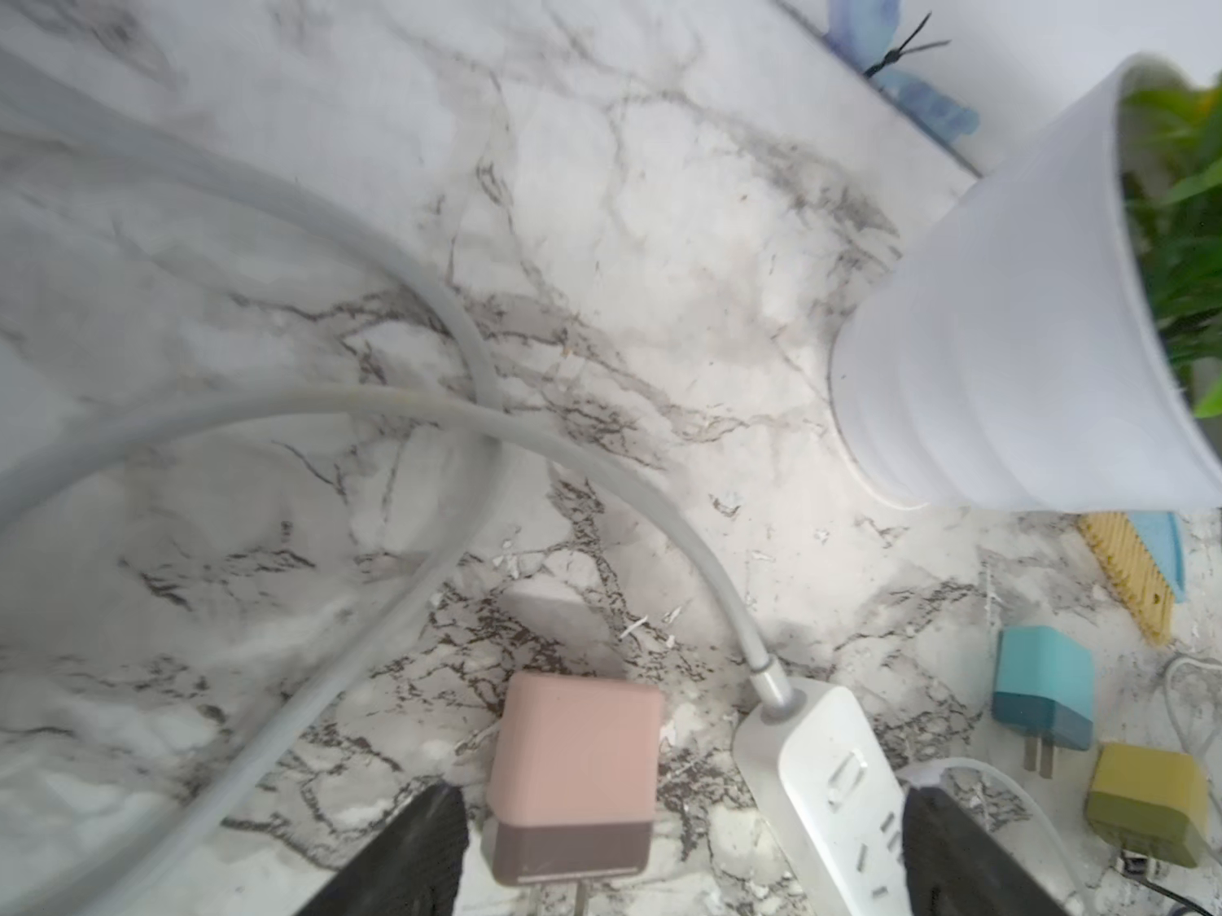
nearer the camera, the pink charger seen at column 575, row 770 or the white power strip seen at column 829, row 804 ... the pink charger
